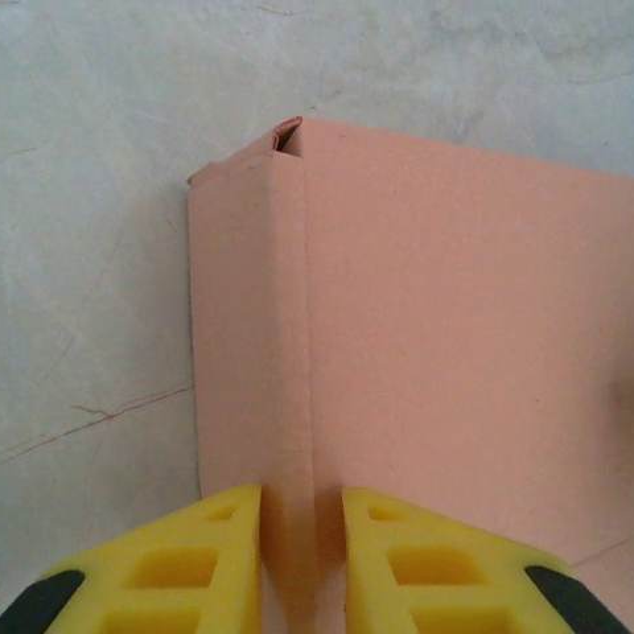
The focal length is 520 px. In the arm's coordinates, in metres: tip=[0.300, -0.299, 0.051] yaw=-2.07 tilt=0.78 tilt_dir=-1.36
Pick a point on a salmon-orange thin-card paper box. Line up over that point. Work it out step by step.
Salmon-orange thin-card paper box: at (443, 326)
Spot straight below the gripper: (300, 514)
Gap right in the image ≈ 0.030 m
Gap up in the image ≈ 0.033 m
Image right, in the arm's axes = (cos(yaw), sin(yaw)) = (cos(-2.07), sin(-2.07)) = (-0.479, -0.878)
Image up, in the arm's axes = (-sin(yaw), cos(yaw)) = (0.878, -0.479)
Move = gap right · image right + gap up · image up = 0.030 · (-0.479, -0.878) + 0.033 · (0.878, -0.479) = (0.015, -0.042) m
Target = tip + move = (0.300, -0.299) + (0.015, -0.042) = (0.315, -0.341) m
Length of the move = √(0.015² + (-0.042)²) = 0.045 m
Lined up before the move (within 0.02 m)? 0.045 ≥ 0.02, so no
